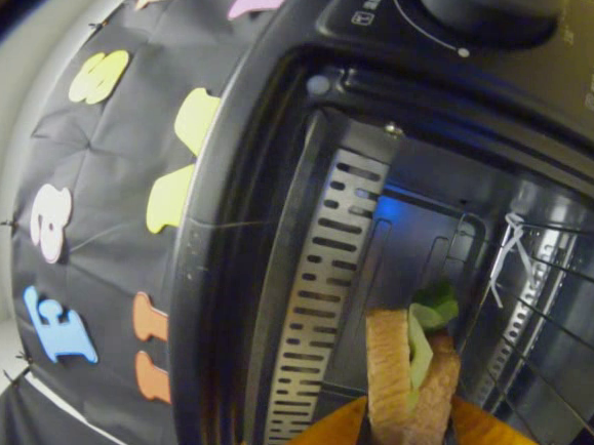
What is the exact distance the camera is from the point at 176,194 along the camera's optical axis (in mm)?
757

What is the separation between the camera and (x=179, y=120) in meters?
0.766

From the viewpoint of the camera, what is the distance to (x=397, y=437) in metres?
0.091

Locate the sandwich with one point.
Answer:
(410, 396)

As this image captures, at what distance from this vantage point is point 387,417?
0.096 meters

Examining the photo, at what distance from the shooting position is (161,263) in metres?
0.782

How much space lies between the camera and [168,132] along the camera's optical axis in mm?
778

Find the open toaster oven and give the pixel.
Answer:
[462, 201]

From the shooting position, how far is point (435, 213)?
27.7 centimetres

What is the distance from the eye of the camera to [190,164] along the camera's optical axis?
29.34 inches

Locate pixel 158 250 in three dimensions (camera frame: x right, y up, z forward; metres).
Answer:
(-0.349, -0.062, 0.785)
